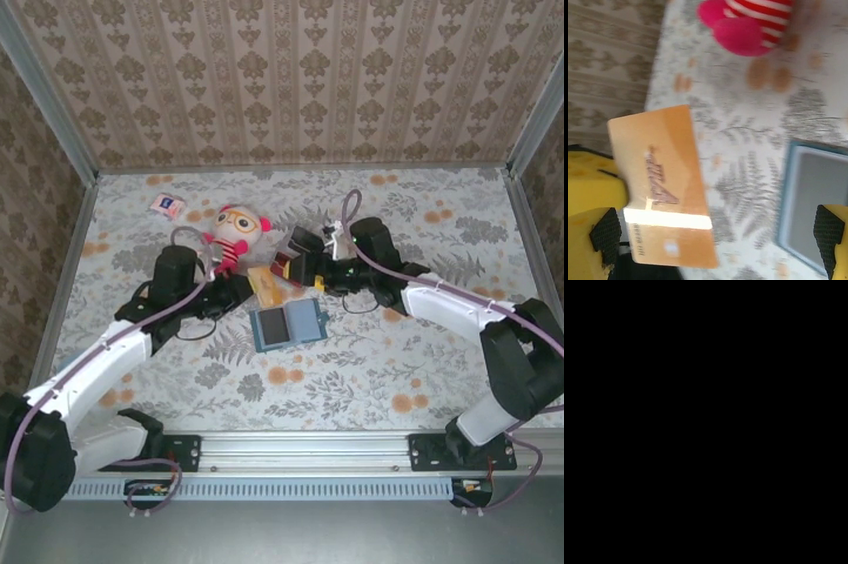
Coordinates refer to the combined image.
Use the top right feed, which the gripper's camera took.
1. Work out how long the tan card near (662, 186) is.
9 centimetres.
2. Distance of the tan card near (662, 186) from the lens?
14 centimetres.
